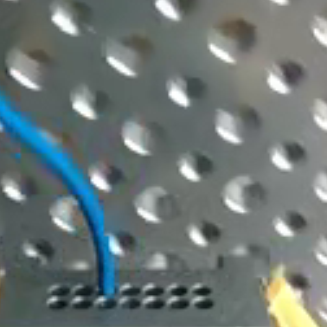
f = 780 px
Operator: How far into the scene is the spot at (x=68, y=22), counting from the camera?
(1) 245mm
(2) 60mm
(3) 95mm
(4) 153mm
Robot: (4)
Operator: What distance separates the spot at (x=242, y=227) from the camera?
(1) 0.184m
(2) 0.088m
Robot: (1)
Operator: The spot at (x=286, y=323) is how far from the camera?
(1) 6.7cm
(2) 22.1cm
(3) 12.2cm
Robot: (3)
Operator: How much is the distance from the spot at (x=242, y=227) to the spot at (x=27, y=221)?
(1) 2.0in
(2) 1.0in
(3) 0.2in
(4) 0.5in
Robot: (1)
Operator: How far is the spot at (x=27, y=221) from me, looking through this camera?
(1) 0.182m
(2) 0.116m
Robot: (1)
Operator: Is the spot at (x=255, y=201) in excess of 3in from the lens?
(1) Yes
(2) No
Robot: (1)
